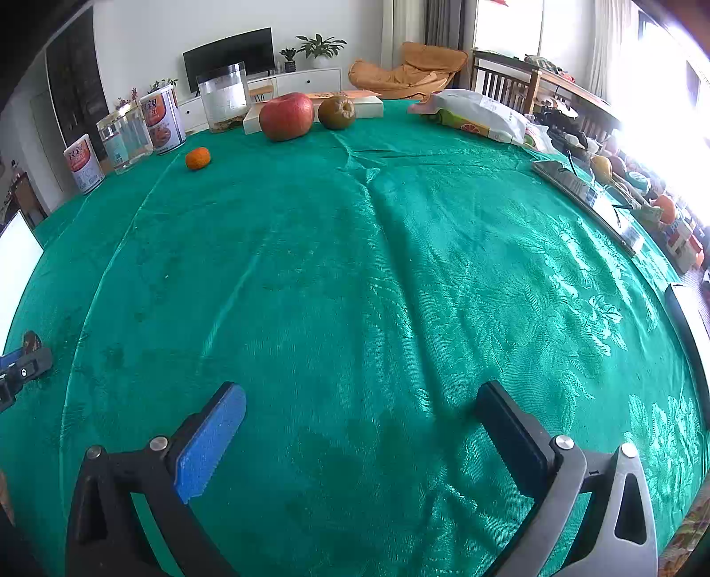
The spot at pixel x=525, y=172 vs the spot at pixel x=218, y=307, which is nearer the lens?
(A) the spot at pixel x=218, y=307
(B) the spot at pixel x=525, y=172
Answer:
(A) the spot at pixel x=218, y=307
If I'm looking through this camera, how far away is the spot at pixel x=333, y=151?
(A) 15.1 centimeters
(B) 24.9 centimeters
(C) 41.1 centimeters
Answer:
(B) 24.9 centimeters
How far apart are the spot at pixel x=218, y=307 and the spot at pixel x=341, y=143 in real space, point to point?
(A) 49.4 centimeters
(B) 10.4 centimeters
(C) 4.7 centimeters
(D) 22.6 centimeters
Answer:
(D) 22.6 centimeters
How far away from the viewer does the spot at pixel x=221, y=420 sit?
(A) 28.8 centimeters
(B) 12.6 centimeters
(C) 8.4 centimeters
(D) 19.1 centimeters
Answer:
(C) 8.4 centimeters
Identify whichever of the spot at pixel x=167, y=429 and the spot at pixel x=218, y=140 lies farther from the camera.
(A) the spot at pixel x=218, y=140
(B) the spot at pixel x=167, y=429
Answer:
(A) the spot at pixel x=218, y=140
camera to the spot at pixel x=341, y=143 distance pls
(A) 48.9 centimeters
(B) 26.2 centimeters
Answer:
(B) 26.2 centimeters
